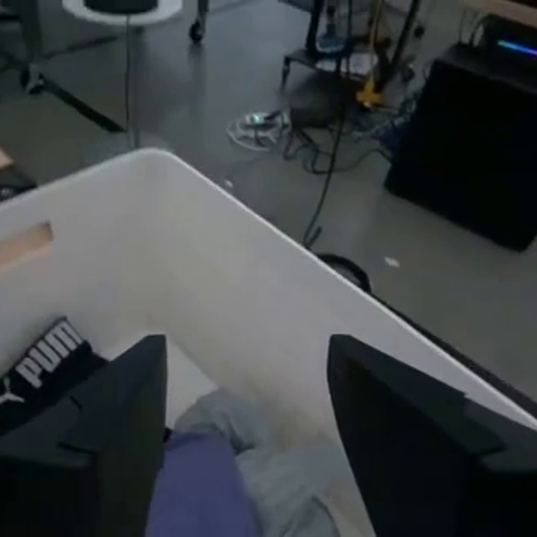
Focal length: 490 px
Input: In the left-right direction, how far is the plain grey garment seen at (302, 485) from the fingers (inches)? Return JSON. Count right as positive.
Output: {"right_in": 2.2}
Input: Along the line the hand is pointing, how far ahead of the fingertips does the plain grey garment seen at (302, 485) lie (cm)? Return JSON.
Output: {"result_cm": 15.9}
